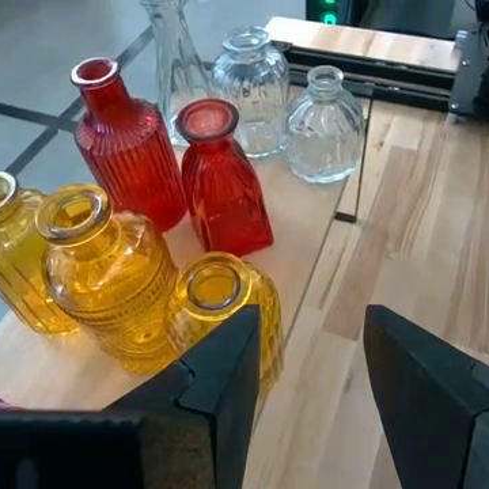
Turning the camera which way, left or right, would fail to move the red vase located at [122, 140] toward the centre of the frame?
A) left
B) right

B) right

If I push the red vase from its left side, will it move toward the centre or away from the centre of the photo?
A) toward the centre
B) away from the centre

A) toward the centre

